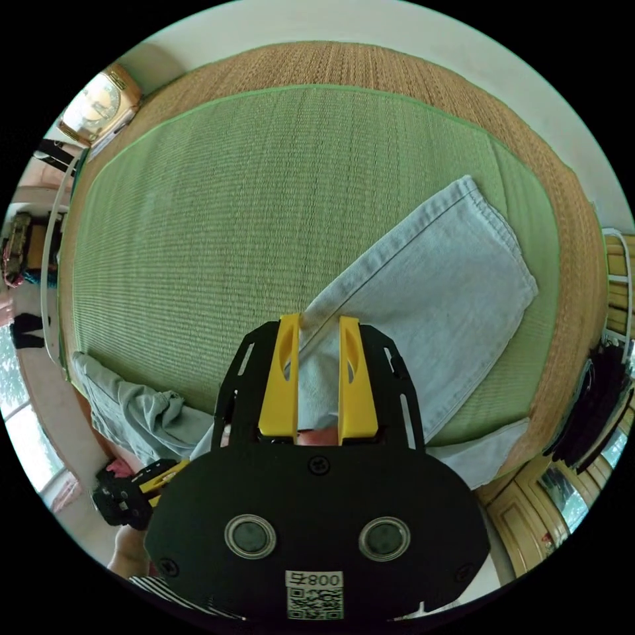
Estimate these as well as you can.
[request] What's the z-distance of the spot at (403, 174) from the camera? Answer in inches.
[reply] It's 6.0 in away.
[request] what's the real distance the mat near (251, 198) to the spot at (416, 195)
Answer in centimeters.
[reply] I'd say 17.3 cm.
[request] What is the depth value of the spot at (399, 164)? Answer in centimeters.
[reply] It's roughly 15.2 cm from the lens.
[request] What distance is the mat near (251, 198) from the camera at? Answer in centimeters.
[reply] Depth: 15.1 cm.
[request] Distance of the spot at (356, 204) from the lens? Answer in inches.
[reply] Around 6.2 in.
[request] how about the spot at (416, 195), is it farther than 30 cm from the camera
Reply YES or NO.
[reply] NO.
